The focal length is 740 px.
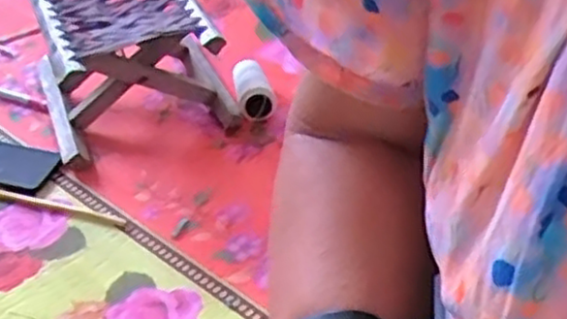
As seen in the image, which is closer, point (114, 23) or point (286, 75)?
point (114, 23)

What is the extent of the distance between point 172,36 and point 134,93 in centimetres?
10.8

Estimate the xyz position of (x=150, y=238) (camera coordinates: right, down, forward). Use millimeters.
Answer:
(-162, 96, 917)

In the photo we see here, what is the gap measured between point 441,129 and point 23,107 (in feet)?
3.184

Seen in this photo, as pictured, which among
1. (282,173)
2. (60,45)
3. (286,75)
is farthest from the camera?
(286,75)

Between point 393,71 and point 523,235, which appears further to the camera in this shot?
point 393,71

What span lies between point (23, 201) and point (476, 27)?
2.716ft

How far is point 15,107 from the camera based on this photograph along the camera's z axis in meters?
1.118

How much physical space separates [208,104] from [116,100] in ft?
0.449

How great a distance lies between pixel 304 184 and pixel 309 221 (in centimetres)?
2.1

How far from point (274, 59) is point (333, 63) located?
3.019 ft

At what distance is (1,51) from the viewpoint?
1218 millimetres

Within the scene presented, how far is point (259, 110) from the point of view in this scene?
1.082 m

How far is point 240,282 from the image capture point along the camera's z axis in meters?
0.858

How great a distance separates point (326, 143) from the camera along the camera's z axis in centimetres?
33.8

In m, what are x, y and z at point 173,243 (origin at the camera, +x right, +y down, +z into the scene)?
(-0.134, 0.102, 0.911)

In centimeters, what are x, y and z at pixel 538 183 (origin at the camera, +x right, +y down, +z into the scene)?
(6.9, 0.7, 20.0)

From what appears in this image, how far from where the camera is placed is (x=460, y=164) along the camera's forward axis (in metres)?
0.248

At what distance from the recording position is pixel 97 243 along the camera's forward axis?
91.4 cm

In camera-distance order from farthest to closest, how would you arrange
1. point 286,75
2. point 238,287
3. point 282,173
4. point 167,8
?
point 286,75
point 167,8
point 238,287
point 282,173

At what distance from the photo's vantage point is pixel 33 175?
99.1 cm

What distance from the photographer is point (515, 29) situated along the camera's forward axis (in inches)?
8.28

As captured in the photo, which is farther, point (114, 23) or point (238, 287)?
point (114, 23)
